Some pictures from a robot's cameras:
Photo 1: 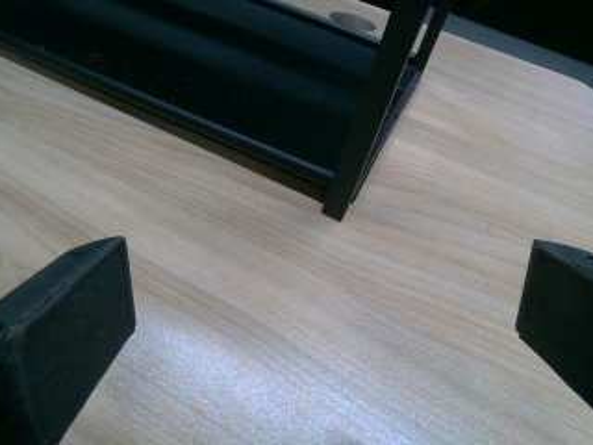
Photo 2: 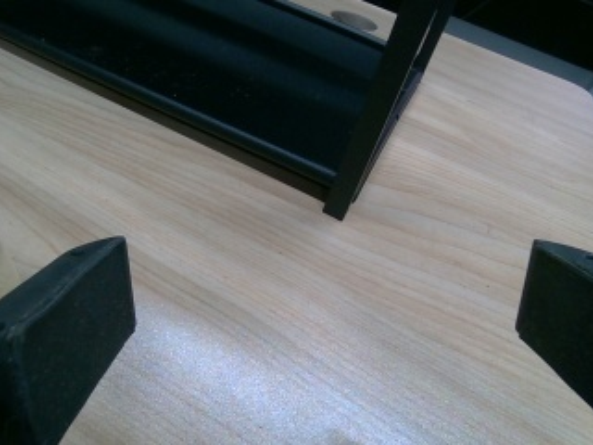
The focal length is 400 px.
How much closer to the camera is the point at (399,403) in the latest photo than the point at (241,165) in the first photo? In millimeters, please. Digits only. 75
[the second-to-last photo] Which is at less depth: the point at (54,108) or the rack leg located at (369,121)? rack leg located at (369,121)
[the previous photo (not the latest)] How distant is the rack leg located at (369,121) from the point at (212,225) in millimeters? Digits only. 83
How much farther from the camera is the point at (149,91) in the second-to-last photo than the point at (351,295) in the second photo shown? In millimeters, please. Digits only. 61
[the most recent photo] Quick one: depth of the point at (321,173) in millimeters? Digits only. 210
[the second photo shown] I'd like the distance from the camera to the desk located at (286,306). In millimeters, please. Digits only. 159
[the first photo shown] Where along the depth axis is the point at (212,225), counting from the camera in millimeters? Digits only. 181
